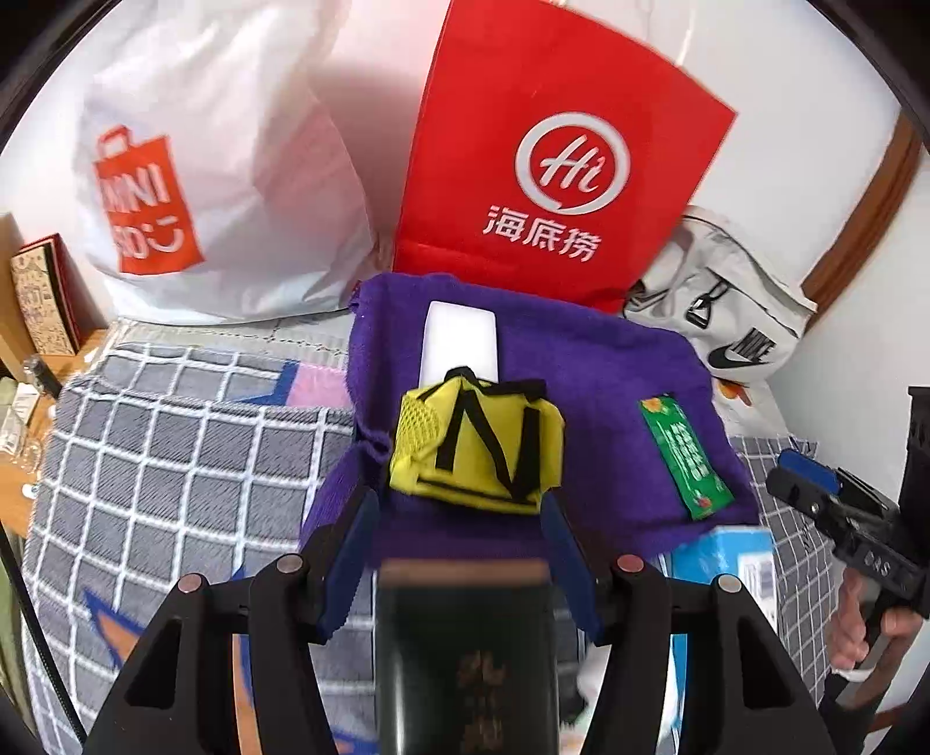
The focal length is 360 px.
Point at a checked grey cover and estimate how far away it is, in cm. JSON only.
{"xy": [175, 465], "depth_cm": 17.5}
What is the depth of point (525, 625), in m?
0.132
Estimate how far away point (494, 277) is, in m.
0.296
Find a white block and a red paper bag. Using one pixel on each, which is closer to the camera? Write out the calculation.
White block: pixel (460, 343), depth: about 24.3 cm
Red paper bag: pixel (553, 169), depth: about 21.0 cm
Depths: 21.0 < 24.3
Answer: red paper bag
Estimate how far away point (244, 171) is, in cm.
12.3
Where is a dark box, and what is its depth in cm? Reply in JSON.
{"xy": [465, 651], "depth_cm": 12.0}
